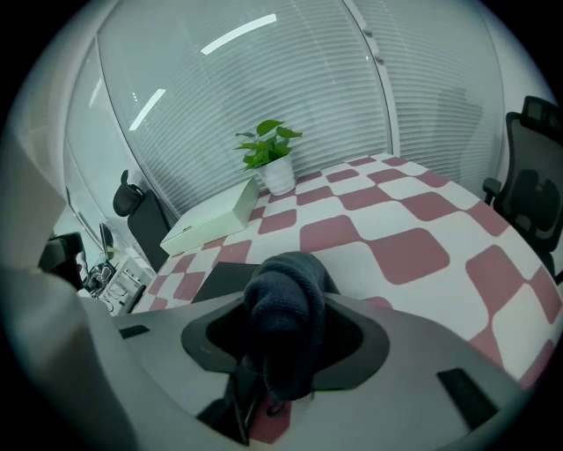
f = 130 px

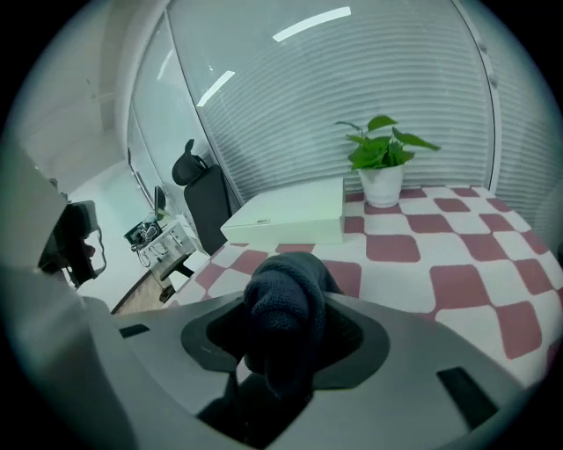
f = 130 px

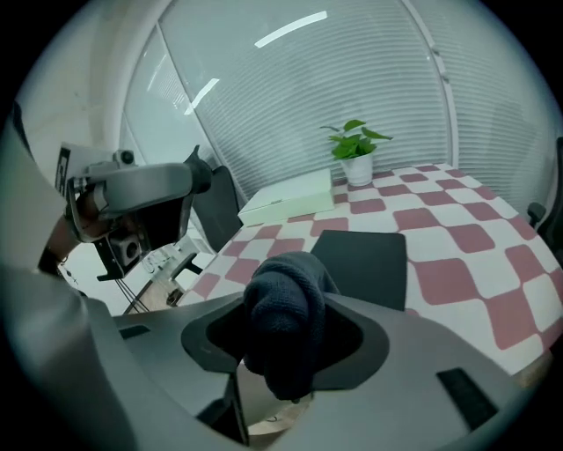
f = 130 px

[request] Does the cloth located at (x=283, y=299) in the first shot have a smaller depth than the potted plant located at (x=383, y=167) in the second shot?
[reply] yes
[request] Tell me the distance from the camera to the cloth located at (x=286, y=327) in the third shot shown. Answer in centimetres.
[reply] 6.4 cm
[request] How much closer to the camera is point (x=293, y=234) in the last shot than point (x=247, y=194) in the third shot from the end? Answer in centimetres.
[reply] 5.1 cm
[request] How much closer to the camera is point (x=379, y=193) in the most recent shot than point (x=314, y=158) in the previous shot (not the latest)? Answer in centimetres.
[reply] 10.8 cm
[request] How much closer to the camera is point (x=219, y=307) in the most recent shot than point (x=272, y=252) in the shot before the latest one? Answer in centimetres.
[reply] 21.0 cm
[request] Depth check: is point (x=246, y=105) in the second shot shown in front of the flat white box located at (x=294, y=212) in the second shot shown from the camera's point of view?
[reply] no
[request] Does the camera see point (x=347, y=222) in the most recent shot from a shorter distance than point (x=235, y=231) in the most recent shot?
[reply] yes
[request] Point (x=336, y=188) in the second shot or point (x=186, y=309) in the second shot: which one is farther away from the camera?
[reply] point (x=336, y=188) in the second shot
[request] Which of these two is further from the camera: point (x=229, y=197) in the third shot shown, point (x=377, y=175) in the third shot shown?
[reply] point (x=229, y=197) in the third shot shown
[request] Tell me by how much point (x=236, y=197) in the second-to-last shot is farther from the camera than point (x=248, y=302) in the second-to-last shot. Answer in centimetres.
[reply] 61.4 cm
